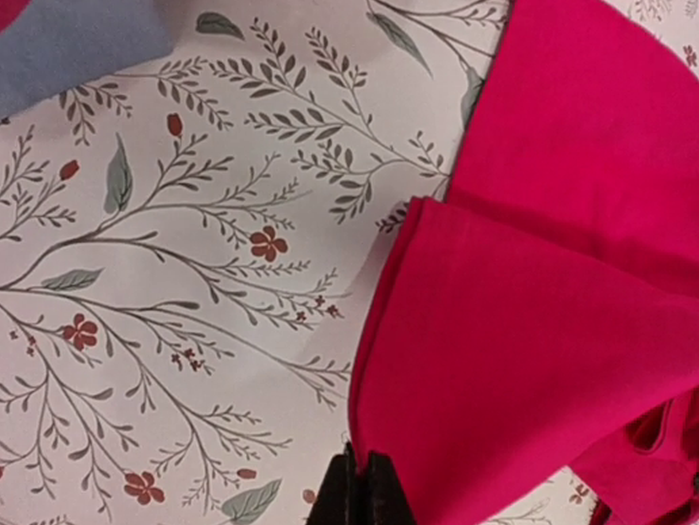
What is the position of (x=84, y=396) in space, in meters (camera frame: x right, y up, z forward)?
(-0.116, -0.060, 0.174)

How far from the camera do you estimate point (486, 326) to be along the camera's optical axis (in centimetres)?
18.1

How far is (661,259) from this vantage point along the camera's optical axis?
0.742 ft

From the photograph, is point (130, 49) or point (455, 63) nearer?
point (130, 49)

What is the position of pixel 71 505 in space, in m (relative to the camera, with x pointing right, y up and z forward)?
(-0.133, -0.117, 0.173)

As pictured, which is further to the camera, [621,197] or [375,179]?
[621,197]

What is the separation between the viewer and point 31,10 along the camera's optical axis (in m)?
0.122

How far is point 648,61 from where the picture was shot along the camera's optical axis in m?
0.224

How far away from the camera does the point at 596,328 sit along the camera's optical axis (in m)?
0.188

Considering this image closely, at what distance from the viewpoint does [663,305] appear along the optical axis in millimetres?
195

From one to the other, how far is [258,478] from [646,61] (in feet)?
1.030

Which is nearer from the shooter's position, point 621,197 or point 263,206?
point 263,206

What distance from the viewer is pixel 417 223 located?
18.7cm

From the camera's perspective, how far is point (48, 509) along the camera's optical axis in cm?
17.1

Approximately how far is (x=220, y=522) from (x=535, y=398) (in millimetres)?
153

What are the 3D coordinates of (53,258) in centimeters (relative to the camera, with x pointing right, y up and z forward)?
(-12.6, 0.0, 17.0)

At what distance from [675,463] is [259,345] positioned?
0.858 ft

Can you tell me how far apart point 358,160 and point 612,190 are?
13.9 centimetres

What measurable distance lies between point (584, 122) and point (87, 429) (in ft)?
0.933

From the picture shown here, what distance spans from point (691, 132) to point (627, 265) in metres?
0.107

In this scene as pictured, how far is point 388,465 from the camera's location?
0.087m
